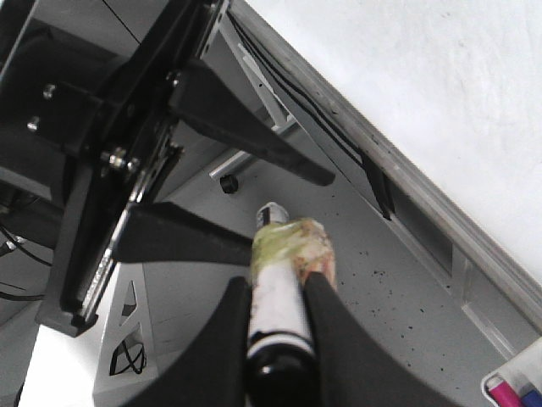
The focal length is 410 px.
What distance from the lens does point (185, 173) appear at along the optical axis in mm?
1443

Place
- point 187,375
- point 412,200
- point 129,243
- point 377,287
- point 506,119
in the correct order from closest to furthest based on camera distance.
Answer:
point 187,375 < point 129,243 < point 506,119 < point 412,200 < point 377,287

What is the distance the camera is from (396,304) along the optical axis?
1060 mm

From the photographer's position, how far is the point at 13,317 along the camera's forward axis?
4.796 feet

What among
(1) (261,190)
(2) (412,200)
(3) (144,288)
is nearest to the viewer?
(2) (412,200)

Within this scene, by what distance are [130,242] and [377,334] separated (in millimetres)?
990

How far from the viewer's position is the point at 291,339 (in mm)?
79

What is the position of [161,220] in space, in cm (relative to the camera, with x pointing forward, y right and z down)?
(16.1, -4.4, 1.0)

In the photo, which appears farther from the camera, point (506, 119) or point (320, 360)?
point (506, 119)

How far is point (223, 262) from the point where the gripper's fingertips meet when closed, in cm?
6.0

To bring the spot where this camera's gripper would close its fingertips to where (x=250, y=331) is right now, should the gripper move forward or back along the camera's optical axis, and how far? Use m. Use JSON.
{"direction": "back", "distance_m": 0.032}

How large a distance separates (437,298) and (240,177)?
72.2 centimetres

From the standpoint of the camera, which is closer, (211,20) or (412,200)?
(211,20)

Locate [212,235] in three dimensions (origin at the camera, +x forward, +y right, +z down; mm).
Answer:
(165, -25, 16)

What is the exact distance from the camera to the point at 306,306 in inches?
3.69

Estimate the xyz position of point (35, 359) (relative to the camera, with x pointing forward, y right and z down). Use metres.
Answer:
(0.489, -0.280, 0.192)

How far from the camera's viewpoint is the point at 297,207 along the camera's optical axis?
4.246ft

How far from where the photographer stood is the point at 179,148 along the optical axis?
0.667 feet

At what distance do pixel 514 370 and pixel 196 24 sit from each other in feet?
1.188

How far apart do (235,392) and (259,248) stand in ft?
0.206

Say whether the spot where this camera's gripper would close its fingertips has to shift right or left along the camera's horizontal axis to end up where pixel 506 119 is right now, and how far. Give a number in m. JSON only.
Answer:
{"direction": "right", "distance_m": 0.120}

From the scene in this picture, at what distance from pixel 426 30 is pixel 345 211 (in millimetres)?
1000

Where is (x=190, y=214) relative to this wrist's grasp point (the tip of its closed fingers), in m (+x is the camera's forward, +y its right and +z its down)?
(0.049, -0.035, -0.024)

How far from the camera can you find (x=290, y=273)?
10.7 centimetres

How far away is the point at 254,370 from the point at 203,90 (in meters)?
0.118

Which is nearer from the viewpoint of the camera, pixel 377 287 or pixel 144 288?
pixel 144 288

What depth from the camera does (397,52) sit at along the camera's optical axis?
269mm
